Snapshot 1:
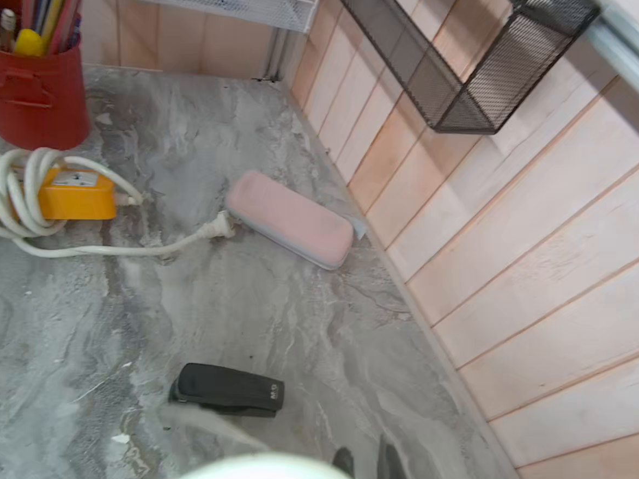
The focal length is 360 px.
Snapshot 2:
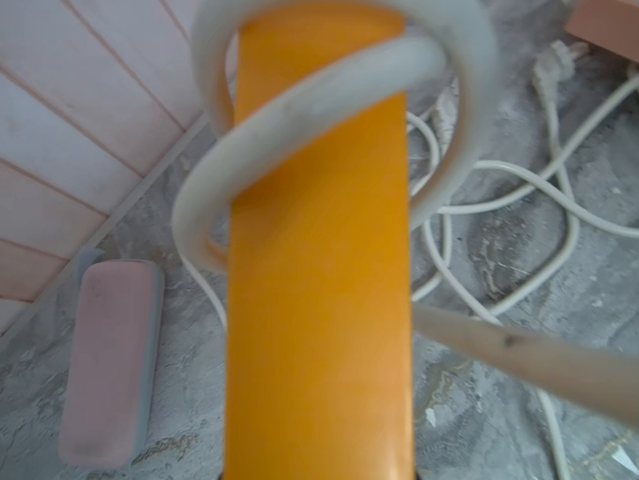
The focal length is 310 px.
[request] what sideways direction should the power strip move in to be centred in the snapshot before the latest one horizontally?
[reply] right
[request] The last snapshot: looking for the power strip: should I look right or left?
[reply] right
